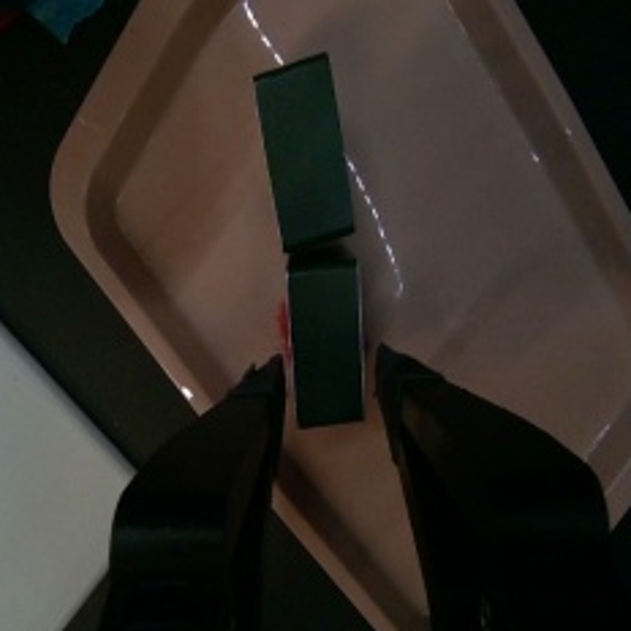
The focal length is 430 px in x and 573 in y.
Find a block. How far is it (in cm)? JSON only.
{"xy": [297, 115], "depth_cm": 11.2}
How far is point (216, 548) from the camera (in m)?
0.07
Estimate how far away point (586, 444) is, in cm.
17.2
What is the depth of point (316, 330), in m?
0.12
